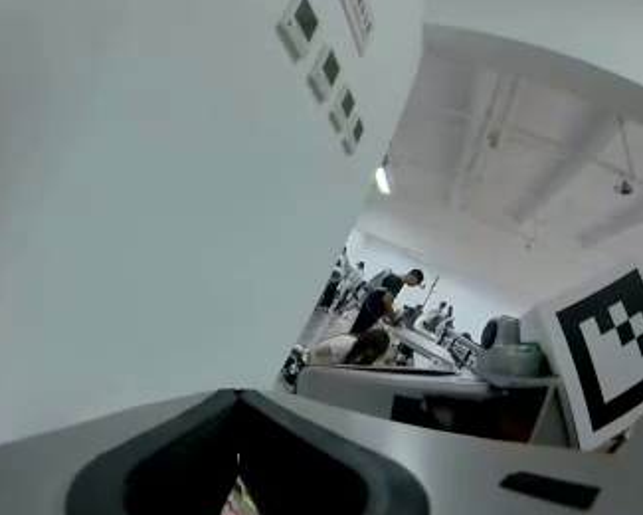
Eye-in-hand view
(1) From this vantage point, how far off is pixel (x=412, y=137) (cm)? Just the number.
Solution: 461.3
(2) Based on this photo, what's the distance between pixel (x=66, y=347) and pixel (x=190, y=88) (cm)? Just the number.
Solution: 38.1
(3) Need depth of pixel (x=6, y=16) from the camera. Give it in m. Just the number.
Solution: 0.109
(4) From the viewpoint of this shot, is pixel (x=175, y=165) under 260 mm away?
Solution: no
